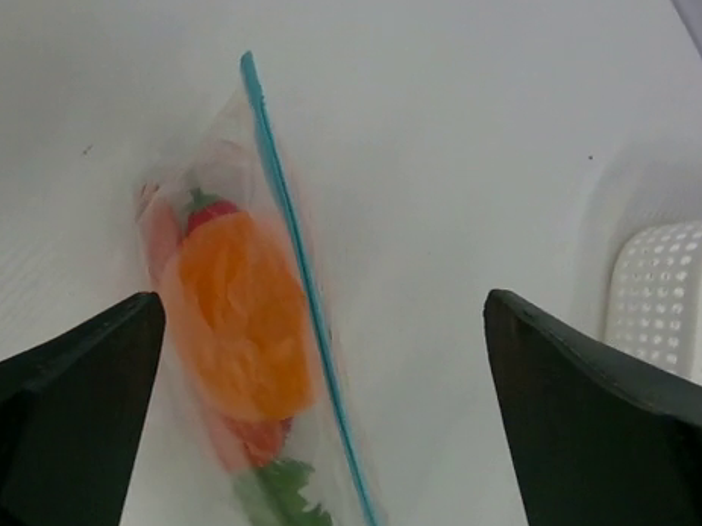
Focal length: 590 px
Q1. Taking 80 centimetres as the threshold, is the point at <504, 135> beyond it from the camera? (Y/N)
A1. N.

Q2. Taking 60 centimetres as the threshold, is the point at <56, 197> beyond it from the camera? (Y/N)
A2. N.

Q3. Taking 14 centimetres as the threshold, is the point at <21, 510> beyond it from the camera? (Y/N)
A3. N.

Q4. Taking 40 centimetres as the threshold, is the point at <115, 137> beyond it from the camera? (Y/N)
A4. N.

